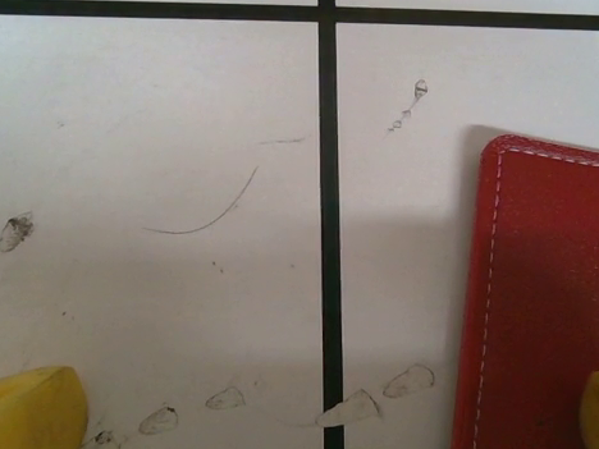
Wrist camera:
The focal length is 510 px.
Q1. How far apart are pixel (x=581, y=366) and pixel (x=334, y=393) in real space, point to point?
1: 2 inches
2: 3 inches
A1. 1

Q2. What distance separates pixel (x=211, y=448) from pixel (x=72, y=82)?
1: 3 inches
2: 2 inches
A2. 1

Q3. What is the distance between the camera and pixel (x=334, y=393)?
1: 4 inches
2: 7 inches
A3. 1

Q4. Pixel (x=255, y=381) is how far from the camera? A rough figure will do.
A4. 4 inches

